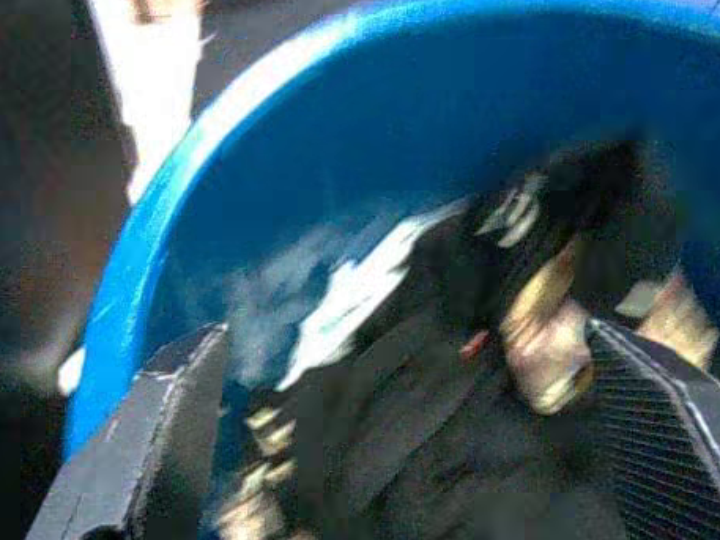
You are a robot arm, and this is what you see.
Comparing the spot at pixel (136, 381) with the spot at pixel (643, 19), the object at greater depth is the spot at pixel (643, 19).
Between the spot at pixel (196, 421) and the spot at pixel (342, 318), the more distant from the lens is the spot at pixel (342, 318).
Relative to the camera, the spot at pixel (630, 44) sits at a depth of 268 millimetres.
The spot at pixel (664, 539) is at a depth of 86 millimetres.
The camera sees the spot at pixel (183, 536) at a depth of 82 millimetres.
